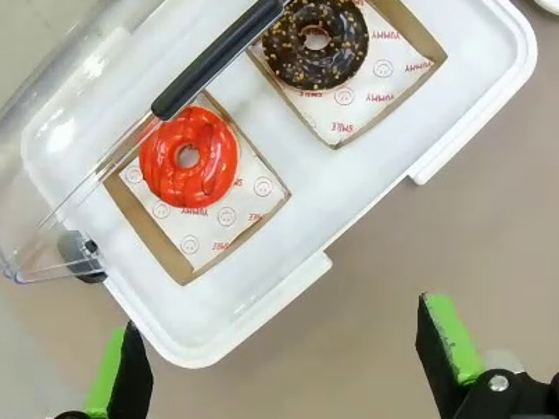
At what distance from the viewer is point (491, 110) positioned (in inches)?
15.89

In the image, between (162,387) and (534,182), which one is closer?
(534,182)

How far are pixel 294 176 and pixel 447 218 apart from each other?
0.144m

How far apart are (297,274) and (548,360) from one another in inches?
10.42

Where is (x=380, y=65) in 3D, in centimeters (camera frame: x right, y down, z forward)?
(9.2, -12.7, 43.1)

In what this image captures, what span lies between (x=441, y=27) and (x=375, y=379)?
33.0 cm

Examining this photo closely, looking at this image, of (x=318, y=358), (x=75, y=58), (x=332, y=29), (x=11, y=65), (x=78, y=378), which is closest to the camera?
(x=75, y=58)

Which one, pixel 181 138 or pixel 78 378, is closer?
pixel 181 138

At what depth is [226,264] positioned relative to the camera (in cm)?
46.1

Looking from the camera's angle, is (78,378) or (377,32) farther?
(78,378)

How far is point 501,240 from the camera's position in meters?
0.432

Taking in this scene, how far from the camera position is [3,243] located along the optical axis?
0.322m

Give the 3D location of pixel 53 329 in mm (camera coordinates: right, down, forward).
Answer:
(-244, 136, 502)

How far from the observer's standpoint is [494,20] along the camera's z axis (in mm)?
406

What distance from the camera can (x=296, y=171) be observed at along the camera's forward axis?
448mm

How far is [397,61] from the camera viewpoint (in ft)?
1.407

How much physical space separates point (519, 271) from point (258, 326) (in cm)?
24.5

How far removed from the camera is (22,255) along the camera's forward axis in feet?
1.055

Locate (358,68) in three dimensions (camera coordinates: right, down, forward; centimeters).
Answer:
(7.0, -12.1, 42.1)

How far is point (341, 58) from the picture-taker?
420mm

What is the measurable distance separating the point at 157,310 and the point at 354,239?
0.197 meters

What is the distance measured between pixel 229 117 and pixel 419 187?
7.20 inches

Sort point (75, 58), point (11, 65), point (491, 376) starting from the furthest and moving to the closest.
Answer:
point (11, 65) > point (75, 58) > point (491, 376)
